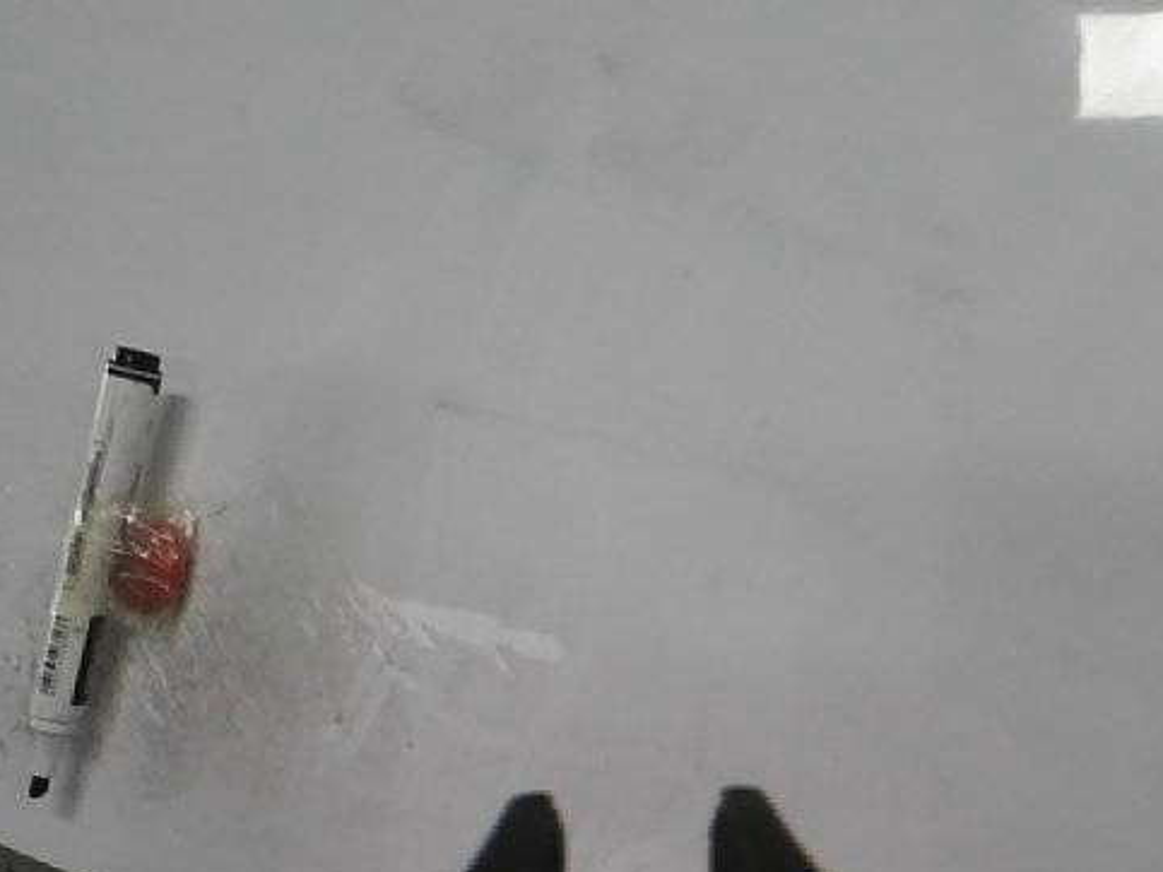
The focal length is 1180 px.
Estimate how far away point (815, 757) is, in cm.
27.4
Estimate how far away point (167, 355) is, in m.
0.378
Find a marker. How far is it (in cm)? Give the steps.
Position in the image: (126, 422)
Opposite edges: (37, 796), (141, 351)
Size in the image = √((141 − 37)² + (796 − 351)²) = 457 px
Physical size ≈ 14.3 cm
Depth = focal length × physical size ÷ size in the image = 1180 × 14.3 ÷ 457 = 36.9 cm
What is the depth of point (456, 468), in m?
0.325
